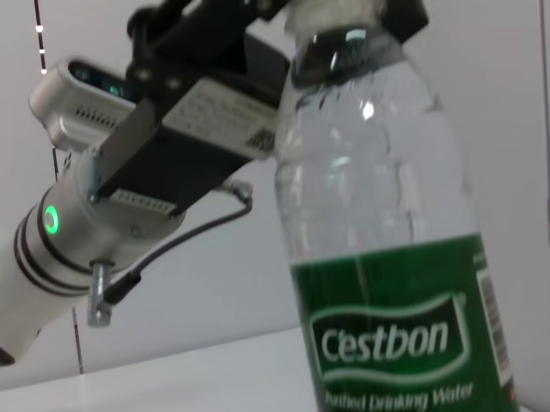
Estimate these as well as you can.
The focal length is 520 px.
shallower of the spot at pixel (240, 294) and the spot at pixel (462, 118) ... The spot at pixel (462, 118).
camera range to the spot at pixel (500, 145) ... 533 mm.
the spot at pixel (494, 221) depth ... 553 mm.
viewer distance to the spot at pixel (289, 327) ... 827 mm.
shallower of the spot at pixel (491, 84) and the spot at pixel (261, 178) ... The spot at pixel (491, 84).
